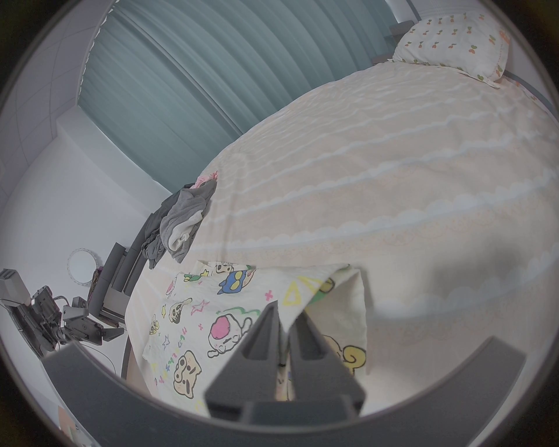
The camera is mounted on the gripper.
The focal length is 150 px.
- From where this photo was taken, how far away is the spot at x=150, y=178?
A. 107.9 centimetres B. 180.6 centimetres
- B
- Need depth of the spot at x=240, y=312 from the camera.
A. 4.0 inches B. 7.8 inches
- A
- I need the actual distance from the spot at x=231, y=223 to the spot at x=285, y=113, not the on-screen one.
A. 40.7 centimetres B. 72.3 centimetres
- B
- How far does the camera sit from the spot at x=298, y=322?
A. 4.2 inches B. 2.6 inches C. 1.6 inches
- B
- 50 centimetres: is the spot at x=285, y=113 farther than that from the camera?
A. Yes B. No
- A
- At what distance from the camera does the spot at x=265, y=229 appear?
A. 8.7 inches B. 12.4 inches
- A
